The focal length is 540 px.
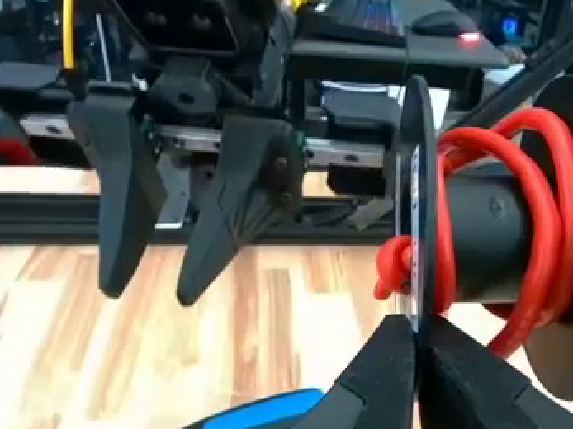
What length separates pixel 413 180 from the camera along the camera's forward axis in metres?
0.11

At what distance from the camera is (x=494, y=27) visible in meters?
3.48

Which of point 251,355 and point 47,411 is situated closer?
point 47,411

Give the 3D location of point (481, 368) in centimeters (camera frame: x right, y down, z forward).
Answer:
(2.8, 2.2, 7.2)

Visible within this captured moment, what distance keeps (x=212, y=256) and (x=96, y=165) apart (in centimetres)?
6.4

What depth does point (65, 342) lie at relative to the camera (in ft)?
1.46

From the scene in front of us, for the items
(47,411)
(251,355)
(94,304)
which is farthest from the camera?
(94,304)

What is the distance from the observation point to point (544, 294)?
0.348ft

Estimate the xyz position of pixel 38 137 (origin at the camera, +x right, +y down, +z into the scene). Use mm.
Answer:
(-119, -37, 279)

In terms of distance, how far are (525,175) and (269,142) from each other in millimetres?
129

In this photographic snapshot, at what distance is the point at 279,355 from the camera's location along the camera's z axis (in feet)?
1.42

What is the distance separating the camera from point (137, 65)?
0.25 metres

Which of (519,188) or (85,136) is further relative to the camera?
(85,136)

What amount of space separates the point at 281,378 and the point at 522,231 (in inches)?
12.87

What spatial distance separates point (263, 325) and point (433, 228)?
38.7 centimetres

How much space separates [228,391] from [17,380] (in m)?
0.15

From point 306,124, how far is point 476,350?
0.18 meters

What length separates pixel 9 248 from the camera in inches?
22.11

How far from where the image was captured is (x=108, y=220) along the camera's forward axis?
0.22m

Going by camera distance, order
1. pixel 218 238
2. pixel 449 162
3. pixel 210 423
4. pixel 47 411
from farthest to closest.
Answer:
pixel 47 411 > pixel 210 423 > pixel 218 238 > pixel 449 162

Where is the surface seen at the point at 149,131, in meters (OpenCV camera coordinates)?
(-0.061, -0.037, 0.253)

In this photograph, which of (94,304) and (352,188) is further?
(94,304)

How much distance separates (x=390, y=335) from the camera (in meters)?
0.09
